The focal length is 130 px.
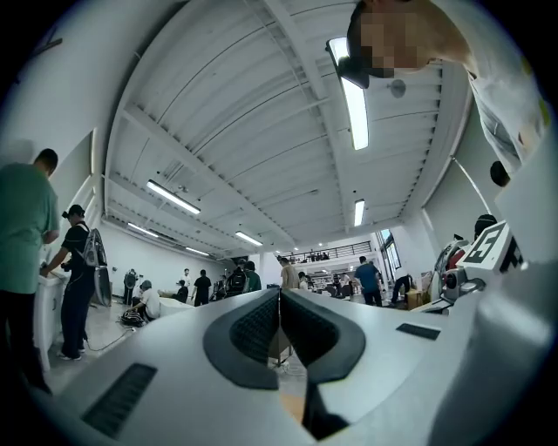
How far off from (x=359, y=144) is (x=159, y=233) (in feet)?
18.901

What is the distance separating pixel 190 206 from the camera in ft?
7.413

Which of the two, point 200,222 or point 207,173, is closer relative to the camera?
point 207,173

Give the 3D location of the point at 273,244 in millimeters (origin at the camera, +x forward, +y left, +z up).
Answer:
(4624, 183, -730)

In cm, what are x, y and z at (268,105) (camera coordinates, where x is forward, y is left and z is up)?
(115.0, 10.3, 128.9)

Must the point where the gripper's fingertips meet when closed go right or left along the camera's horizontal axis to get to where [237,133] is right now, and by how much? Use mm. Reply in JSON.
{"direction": "left", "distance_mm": 524}

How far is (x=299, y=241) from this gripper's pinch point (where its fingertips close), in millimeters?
4551

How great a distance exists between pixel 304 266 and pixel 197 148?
16.030 feet

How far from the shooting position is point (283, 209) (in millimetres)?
3040

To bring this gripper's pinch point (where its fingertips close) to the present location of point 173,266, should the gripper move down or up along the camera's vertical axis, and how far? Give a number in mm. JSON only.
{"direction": "down", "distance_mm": 1563}

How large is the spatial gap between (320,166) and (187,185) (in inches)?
95.03

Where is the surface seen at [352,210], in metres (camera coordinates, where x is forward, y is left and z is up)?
(2.878, -1.758, 0.320)

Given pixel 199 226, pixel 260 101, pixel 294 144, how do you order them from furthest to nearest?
pixel 199 226
pixel 294 144
pixel 260 101

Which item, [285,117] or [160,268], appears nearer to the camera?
[285,117]

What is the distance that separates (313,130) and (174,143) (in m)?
1.858

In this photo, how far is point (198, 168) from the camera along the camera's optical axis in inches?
67.49

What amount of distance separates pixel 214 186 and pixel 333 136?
6.348 feet

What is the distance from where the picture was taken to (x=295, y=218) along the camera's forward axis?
11.129ft

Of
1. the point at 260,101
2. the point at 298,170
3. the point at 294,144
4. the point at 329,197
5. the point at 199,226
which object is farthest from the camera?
the point at 199,226

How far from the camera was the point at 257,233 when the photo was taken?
423.5 centimetres

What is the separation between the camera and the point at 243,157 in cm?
176.4

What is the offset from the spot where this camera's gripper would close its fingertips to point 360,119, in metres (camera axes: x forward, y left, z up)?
(0.856, -0.795, 1.076)

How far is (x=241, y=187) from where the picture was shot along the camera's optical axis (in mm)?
2341

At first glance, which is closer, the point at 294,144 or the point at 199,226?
the point at 294,144

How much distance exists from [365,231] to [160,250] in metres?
6.977

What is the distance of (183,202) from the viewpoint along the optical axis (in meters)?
2.143

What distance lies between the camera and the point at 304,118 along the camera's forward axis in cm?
127.6
